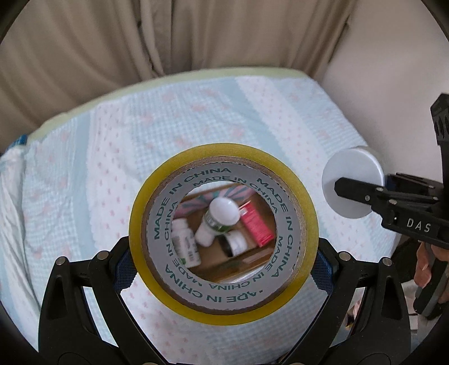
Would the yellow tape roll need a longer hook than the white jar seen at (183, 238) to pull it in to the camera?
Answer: No.
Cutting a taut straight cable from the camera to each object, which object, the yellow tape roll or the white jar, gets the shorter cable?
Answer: The yellow tape roll.
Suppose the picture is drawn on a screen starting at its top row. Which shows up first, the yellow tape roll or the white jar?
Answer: The yellow tape roll.
